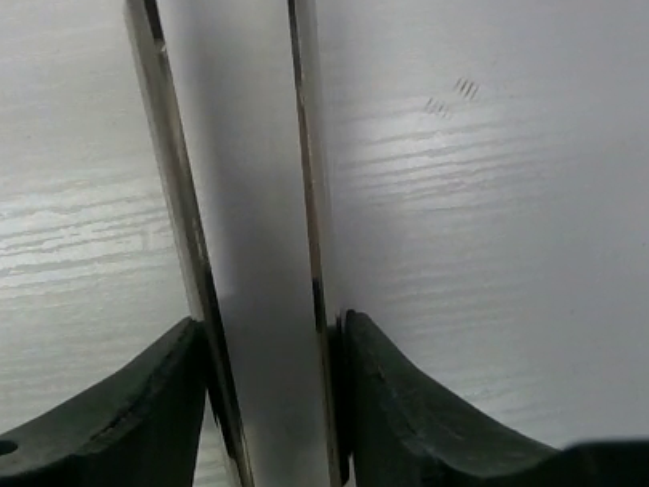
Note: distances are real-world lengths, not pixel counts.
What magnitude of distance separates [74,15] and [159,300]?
67 millimetres

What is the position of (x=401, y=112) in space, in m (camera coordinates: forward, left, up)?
(0.145, -0.017, 0.030)

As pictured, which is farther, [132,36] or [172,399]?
[132,36]

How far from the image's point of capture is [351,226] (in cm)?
14.8

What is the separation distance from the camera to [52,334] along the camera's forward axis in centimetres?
14.8

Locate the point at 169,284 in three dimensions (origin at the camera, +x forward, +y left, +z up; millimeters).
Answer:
(148, 37, -10)

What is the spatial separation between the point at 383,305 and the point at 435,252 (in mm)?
17

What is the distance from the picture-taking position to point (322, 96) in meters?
0.144

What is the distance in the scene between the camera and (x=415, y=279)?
150 millimetres

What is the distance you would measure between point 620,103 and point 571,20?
0.072ft

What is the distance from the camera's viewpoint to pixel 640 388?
156 mm

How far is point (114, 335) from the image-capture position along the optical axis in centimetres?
14.9

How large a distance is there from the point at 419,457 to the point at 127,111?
106 millimetres

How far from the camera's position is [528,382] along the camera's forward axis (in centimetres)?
15.4

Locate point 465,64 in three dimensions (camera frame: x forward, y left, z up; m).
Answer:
(0.144, -0.032, 0.040)

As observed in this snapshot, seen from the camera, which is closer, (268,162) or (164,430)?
(164,430)

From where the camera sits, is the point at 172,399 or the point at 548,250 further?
the point at 548,250

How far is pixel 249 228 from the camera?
14.7cm

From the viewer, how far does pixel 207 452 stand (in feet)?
0.504

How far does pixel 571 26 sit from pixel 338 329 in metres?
0.087

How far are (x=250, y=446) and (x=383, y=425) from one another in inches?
2.85
